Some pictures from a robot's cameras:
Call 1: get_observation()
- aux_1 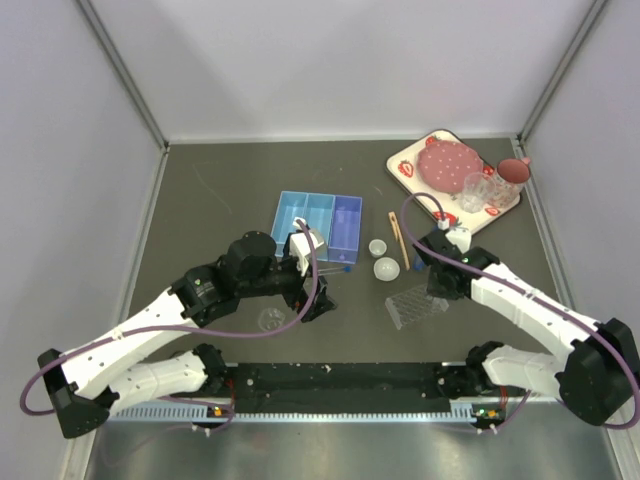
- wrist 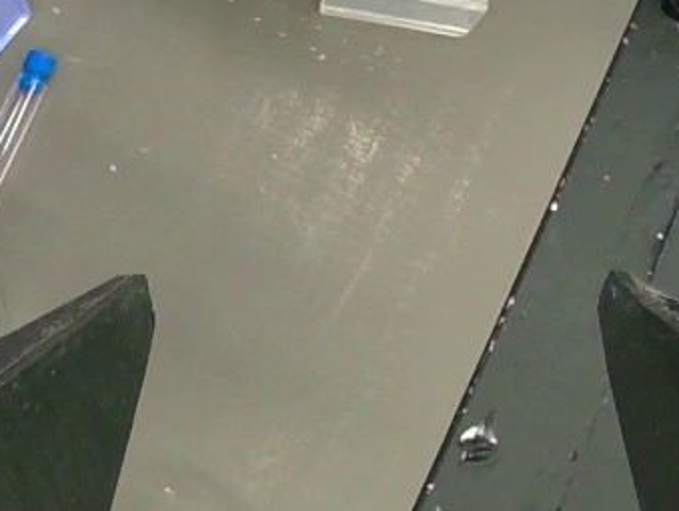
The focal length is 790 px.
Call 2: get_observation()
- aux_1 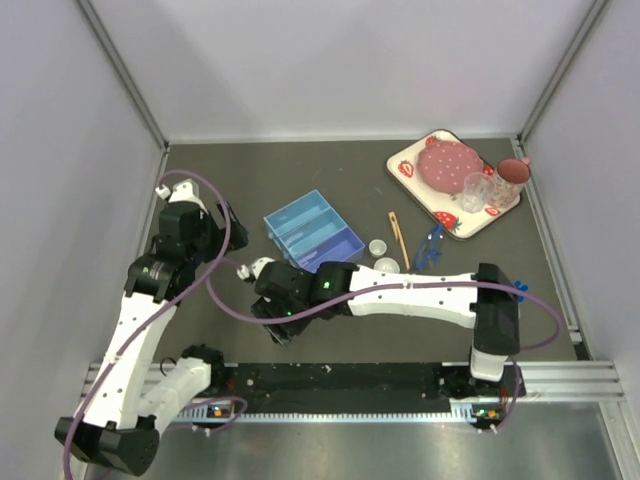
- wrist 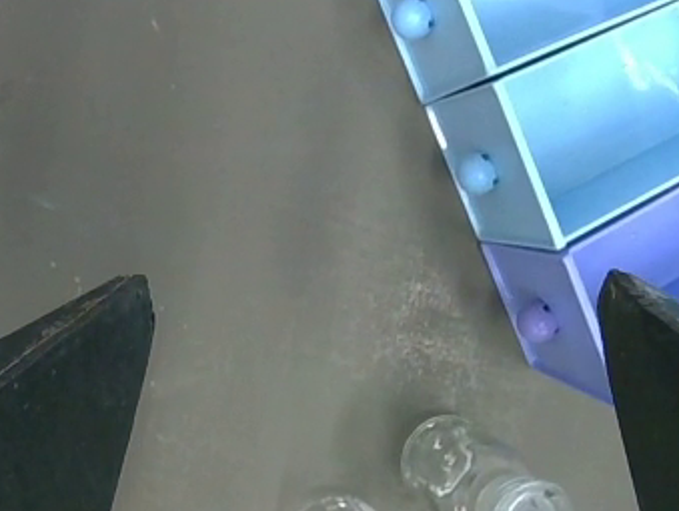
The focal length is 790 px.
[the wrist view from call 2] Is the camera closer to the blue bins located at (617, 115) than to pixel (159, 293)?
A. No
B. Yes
A
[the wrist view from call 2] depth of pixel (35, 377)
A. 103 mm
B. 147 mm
A
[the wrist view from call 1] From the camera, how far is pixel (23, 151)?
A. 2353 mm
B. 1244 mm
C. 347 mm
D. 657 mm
C
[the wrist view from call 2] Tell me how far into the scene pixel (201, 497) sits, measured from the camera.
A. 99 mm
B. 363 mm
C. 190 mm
B
